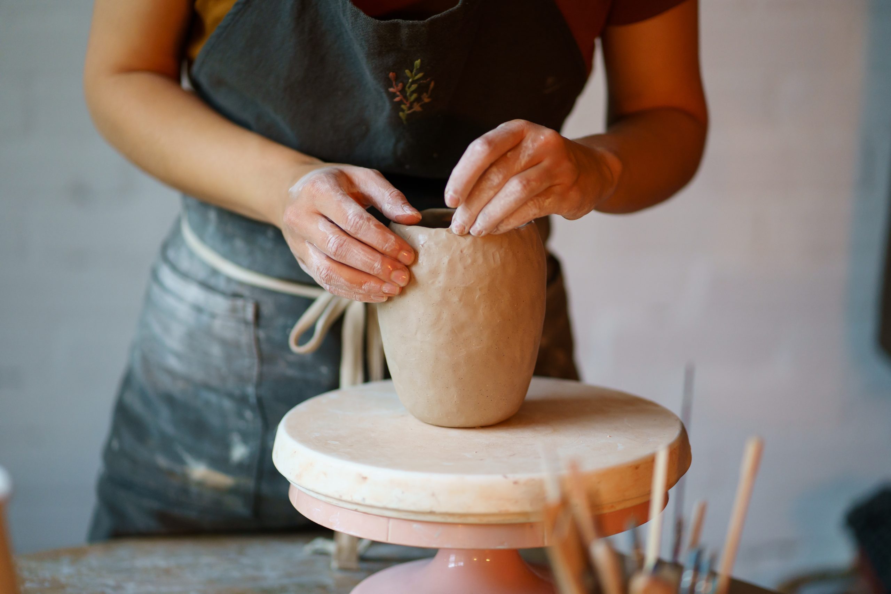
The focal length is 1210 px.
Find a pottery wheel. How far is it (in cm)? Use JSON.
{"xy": [476, 459], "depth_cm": 87.9}
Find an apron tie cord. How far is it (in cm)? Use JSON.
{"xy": [312, 315], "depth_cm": 110.1}
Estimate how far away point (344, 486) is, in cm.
85.8
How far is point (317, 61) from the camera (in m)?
1.070
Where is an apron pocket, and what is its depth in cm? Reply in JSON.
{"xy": [191, 400], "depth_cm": 121.5}
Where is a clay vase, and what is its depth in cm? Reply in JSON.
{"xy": [465, 322], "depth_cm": 92.7}
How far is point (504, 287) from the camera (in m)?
0.933
